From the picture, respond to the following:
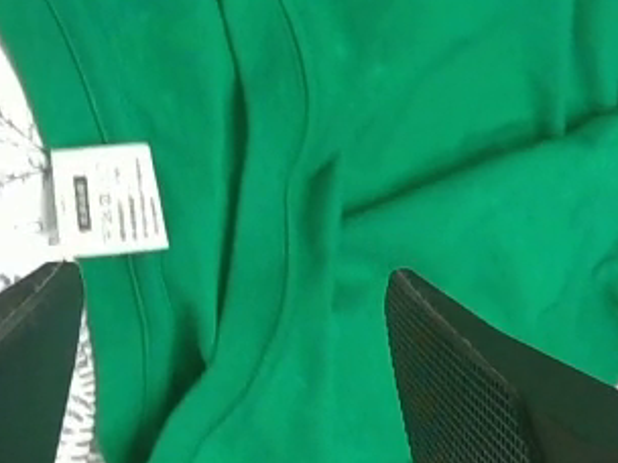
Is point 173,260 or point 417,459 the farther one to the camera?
point 173,260

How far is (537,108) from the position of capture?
0.327 m

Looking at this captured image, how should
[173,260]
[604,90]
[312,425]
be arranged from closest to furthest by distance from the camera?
[173,260] < [312,425] < [604,90]

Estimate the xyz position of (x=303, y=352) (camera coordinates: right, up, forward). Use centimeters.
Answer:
(-0.2, -4.1, 27.6)

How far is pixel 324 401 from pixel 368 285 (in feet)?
0.145

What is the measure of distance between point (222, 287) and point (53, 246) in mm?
56

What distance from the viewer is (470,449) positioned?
99mm

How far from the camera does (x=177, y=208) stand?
237mm

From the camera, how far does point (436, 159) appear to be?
30.2 cm

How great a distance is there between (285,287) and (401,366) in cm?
12.8

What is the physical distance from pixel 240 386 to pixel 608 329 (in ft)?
0.767

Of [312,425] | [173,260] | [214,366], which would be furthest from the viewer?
[312,425]

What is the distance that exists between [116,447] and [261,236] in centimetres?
8.6

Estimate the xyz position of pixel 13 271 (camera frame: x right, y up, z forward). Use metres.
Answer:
(-0.086, -0.012, 0.226)

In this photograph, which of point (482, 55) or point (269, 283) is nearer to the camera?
point (269, 283)

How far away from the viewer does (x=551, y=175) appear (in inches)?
13.31

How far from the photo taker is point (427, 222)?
0.301 m

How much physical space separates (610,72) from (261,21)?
17.6 cm

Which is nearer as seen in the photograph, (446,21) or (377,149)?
(446,21)

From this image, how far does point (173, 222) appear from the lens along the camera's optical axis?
0.778 ft

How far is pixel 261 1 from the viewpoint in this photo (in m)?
0.237

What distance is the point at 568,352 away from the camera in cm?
41.5

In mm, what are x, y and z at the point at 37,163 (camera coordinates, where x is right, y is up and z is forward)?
(-77, 19, 219)
